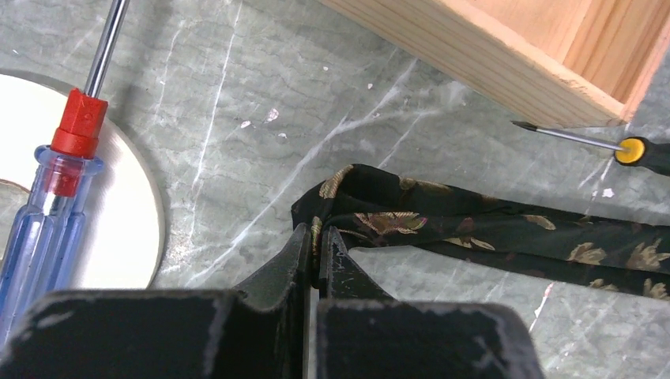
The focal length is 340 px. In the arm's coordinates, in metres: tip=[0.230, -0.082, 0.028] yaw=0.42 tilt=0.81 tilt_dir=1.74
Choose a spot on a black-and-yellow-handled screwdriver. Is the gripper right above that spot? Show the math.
Black-and-yellow-handled screwdriver: at (638, 153)
Spot straight below the gripper: (311, 222)
Gap right in the picture ≈ 0.181 m
Gap up in the picture ≈ 0.035 m
Picture right, in the arm's axes = (cos(yaw), sin(yaw)) = (cos(0.42), sin(0.42)) = (0.913, 0.408)
Picture up, in the arm's axes = (-sin(yaw), cos(yaw)) = (-0.408, 0.913)
Move = gap right * picture right + gap up * picture up = 0.181 * (0.913, 0.408) + 0.035 * (-0.408, 0.913) = (0.151, 0.106) m
Target = tip + move = (0.230, -0.082) + (0.151, 0.106) = (0.381, 0.024) m
Length of the move = sqrt(0.151^2 + 0.106^2) = 0.184 m
Lined up (within 0.02 m)? 0.184 >= 0.02, so no
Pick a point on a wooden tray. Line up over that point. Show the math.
Wooden tray: at (533, 66)
Spot straight below the gripper: (311, 222)
Gap right in the picture ≈ 0.077 m
Gap up in the picture ≈ 0.067 m
Picture right, in the arm's axes = (cos(yaw), sin(yaw)) = (cos(0.42), sin(0.42)) = (0.913, 0.408)
Picture up, in the arm's axes = (-sin(yaw), cos(yaw)) = (-0.408, 0.913)
Move = gap right * picture right + gap up * picture up = 0.077 * (0.913, 0.408) + 0.067 * (-0.408, 0.913) = (0.043, 0.093) m
Target = tip + move = (0.230, -0.082) + (0.043, 0.093) = (0.273, 0.011) m
Length of the move = sqrt(0.043^2 + 0.093^2) = 0.102 m
Lined up before the move (within 0.02 m)? 0.102 >= 0.02, so no
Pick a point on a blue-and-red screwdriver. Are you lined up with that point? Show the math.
Blue-and-red screwdriver: at (50, 220)
Spot straight below the gripper: (311, 222)
Gap right in the picture ≈ -0.100 m
Gap up in the picture ≈ 0.010 m
Picture right, in the arm's axes = (cos(yaw), sin(yaw)) = (cos(0.42), sin(0.42)) = (0.913, 0.408)
Picture up, in the arm's axes = (-sin(yaw), cos(yaw)) = (-0.408, 0.913)
Move = gap right * picture right + gap up * picture up = -0.100 * (0.913, 0.408) + 0.010 * (-0.408, 0.913) = (-0.095, -0.032) m
Target = tip + move = (0.230, -0.082) + (-0.095, -0.032) = (0.135, -0.114) m
Length of the move = sqrt((-0.095)^2 + (-0.032)^2) = 0.100 m
Lined up (within 0.02 m)? 0.100 >= 0.02, so no
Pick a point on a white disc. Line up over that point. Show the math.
White disc: at (122, 240)
Spot straight below the gripper: (311, 222)
Gap right in the picture ≈ -0.083 m
Gap up in the picture ≈ -0.004 m
Picture right, in the arm's axes = (cos(yaw), sin(yaw)) = (cos(0.42), sin(0.42)) = (0.913, 0.408)
Picture up, in the arm's axes = (-sin(yaw), cos(yaw)) = (-0.408, 0.913)
Move = gap right * picture right + gap up * picture up = -0.083 * (0.913, 0.408) + (-0.004) * (-0.408, 0.913) = (-0.074, -0.038) m
Target = tip + move = (0.230, -0.082) + (-0.074, -0.038) = (0.156, -0.120) m
Length of the move = sqrt((-0.074)^2 + (-0.038)^2) = 0.083 m
Lined up before the move (within 0.02 m)? 0.083 >= 0.02, so no
